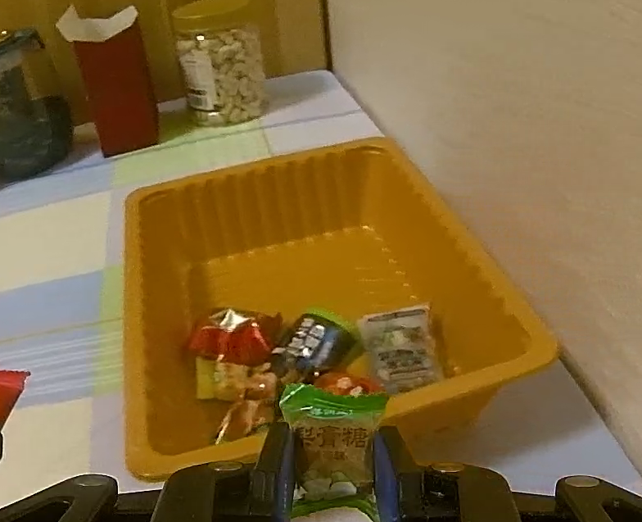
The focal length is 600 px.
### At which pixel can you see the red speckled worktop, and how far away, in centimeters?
Not in view

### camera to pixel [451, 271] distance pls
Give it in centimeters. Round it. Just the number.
37

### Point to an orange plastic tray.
[531, 333]

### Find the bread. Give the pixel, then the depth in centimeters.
No bread in this image

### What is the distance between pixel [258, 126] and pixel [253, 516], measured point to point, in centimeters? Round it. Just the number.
64

